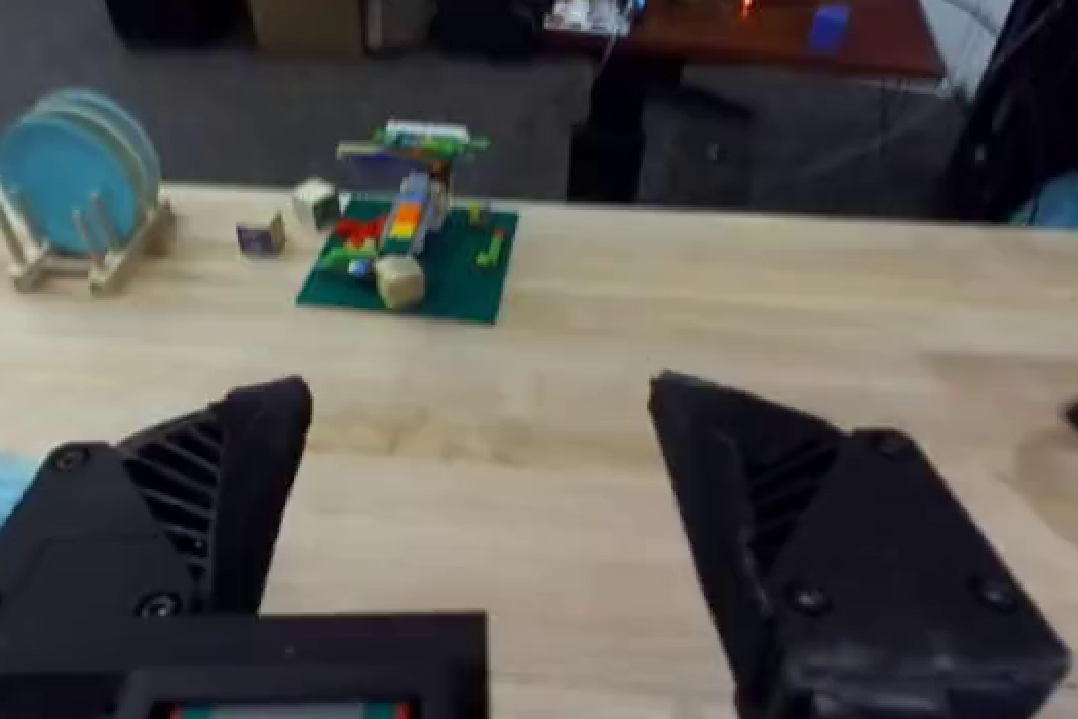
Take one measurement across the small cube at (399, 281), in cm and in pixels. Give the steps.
Physical span ≈ 4.1 cm
Endpoints: (399, 255), (399, 309)
Span in the image = 309 − 255 = 54 px
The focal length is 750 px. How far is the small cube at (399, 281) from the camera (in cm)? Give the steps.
Depth = focal length × physical span / span in the image = 750 × 4.1 / 54 = 56.9 cm
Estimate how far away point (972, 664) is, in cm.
9.6
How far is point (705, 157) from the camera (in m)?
2.512
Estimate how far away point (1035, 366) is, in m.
0.544
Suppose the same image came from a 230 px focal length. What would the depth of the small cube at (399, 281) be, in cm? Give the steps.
Depth = focal length × physical span / span in the image = 230 × 4.1 / 54 = 17.5 cm
